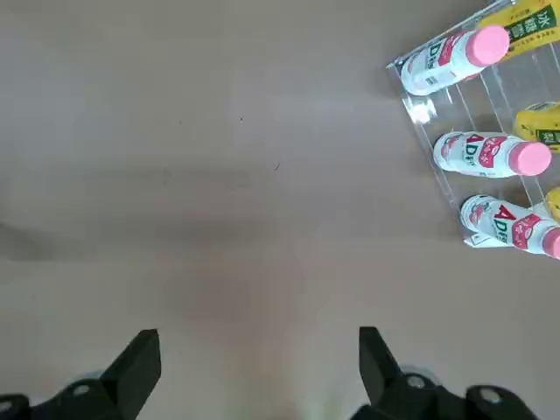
Operator: Looking at this photo, which direction (right or left) should the gripper shift to avoid the pink cap at column 488, row 43?
Robot: left
Operator: What horizontal direction in the frame should the bottle at column 459, row 56 be shifted so that it lines up with the gripper?
Robot: left
